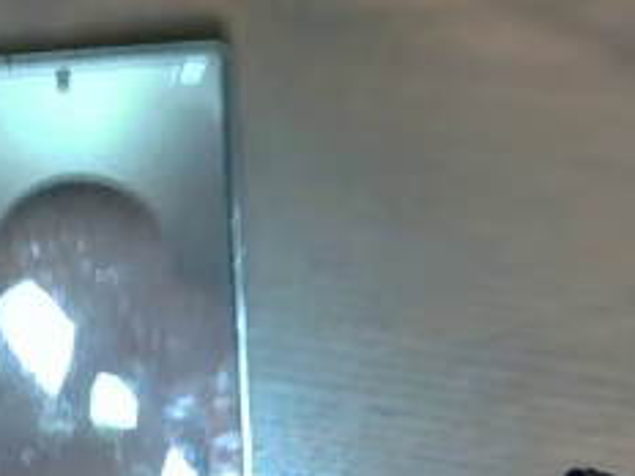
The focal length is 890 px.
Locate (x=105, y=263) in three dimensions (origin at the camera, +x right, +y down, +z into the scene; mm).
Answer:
(-52, 7, 214)

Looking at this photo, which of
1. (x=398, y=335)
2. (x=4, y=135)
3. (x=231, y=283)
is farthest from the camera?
(x=398, y=335)

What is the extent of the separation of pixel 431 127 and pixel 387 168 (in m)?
0.014

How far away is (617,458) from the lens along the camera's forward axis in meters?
0.265

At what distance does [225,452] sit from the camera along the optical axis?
23.3cm

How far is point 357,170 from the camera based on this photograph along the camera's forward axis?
9.02 inches

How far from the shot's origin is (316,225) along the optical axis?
231 mm

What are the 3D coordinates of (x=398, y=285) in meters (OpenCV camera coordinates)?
(0.019, 0.012, 0.240)

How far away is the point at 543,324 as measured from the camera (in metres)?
0.250

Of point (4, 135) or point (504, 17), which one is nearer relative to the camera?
point (4, 135)

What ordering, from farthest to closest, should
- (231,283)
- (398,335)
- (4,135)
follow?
1. (398,335)
2. (231,283)
3. (4,135)

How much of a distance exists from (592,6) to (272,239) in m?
0.094

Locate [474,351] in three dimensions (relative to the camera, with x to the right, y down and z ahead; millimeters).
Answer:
(39, 30, 249)

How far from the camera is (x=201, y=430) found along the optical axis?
0.230 metres

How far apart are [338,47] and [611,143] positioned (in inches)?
2.86

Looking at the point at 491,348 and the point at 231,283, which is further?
the point at 491,348

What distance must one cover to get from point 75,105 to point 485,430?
0.141 m

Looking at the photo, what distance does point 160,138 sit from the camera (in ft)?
0.676

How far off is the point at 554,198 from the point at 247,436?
98 mm

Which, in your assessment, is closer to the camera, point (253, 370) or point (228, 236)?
point (228, 236)

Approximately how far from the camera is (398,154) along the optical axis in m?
0.230

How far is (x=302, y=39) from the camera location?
8.54 inches
